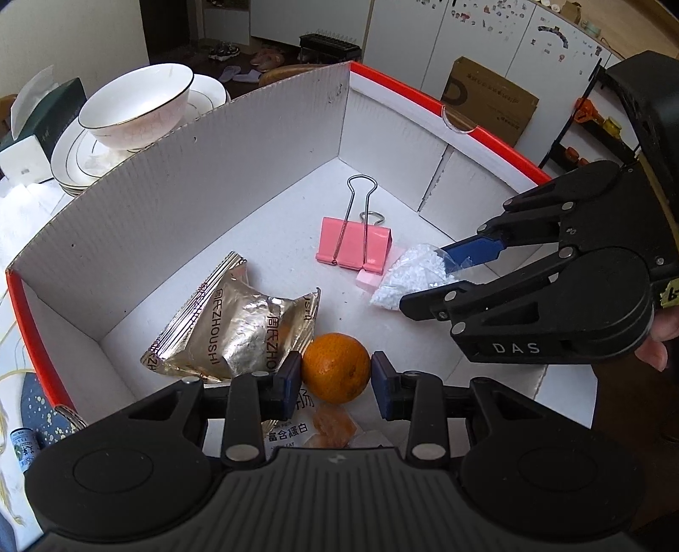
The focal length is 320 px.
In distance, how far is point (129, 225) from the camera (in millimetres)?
157

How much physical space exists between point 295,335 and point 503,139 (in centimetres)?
161.7

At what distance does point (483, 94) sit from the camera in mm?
1213

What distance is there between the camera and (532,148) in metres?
1.318

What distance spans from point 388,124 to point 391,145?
0.064ft

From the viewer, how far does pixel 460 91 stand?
1268mm

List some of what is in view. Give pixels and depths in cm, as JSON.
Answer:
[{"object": "pink binder clip", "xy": [352, 244], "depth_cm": 22.5}, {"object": "crumpled gold snack packet", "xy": [233, 322], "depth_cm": 16.5}, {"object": "pink eraser", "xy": [368, 280], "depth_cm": 22.7}, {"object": "orange", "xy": [335, 367], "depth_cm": 13.7}]

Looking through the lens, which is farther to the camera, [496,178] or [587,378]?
[587,378]

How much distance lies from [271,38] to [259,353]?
2447mm

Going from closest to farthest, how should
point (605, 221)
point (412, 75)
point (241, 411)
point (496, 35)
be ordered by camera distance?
point (241, 411) < point (605, 221) < point (496, 35) < point (412, 75)

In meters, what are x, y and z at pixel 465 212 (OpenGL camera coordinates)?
(0.105, 0.057, -0.238)

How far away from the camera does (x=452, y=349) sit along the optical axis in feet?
0.718

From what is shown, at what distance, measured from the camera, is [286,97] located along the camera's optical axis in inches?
7.64

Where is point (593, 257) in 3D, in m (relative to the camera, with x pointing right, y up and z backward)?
(0.103, 0.010, -0.095)

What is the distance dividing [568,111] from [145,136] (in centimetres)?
167.9

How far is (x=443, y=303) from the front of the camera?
15.9 centimetres

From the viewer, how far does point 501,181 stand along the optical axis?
19.6 cm

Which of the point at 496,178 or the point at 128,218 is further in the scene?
the point at 496,178
